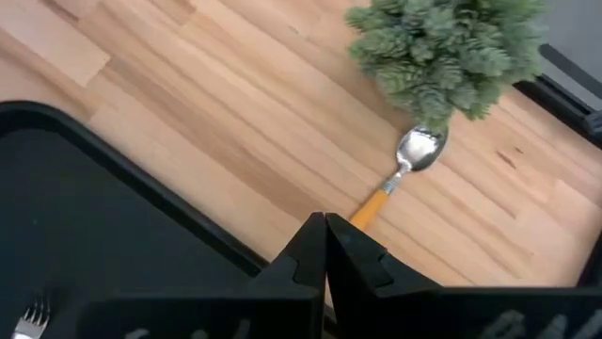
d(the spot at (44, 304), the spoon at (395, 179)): 34.7 centimeters
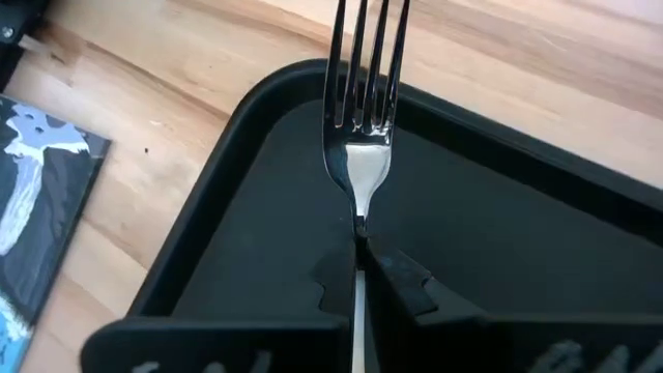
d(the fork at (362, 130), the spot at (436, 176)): 11.6 centimeters
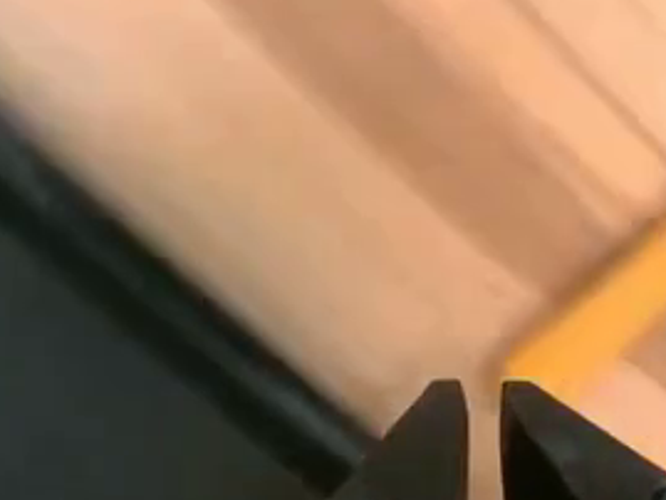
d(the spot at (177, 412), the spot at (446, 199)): 8.0 centimeters
